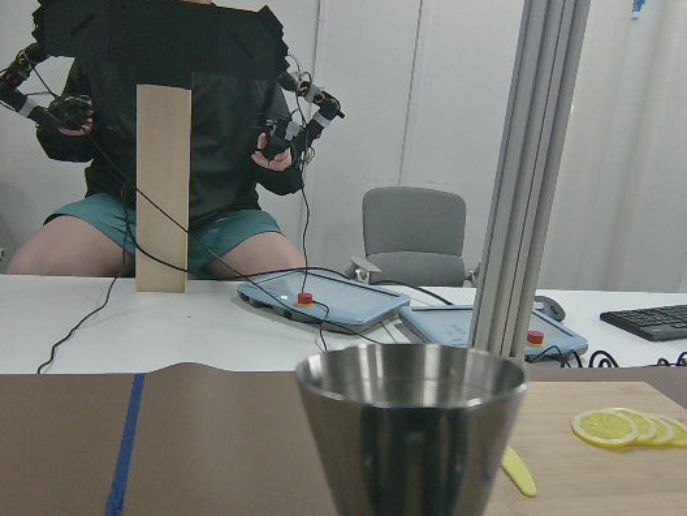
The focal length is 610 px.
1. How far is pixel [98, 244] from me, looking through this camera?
Pixel [98, 244] sits about 136 centimetres away.
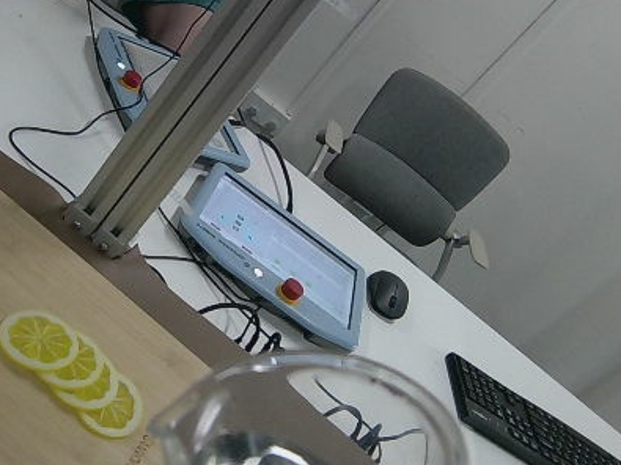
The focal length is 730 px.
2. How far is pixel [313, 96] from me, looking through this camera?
Pixel [313, 96] sits about 257 centimetres away.
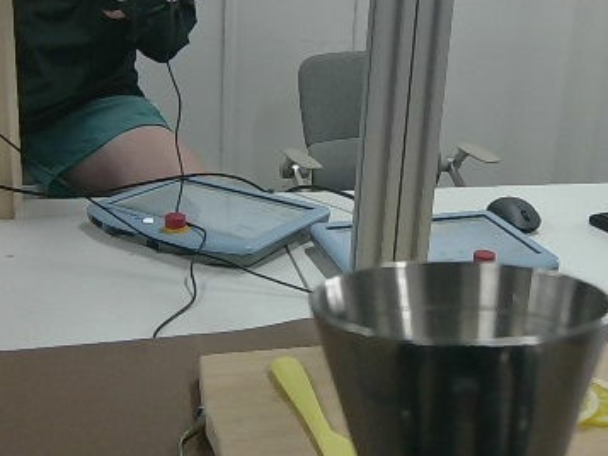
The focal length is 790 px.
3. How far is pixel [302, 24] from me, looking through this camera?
Pixel [302, 24] sits about 252 centimetres away.
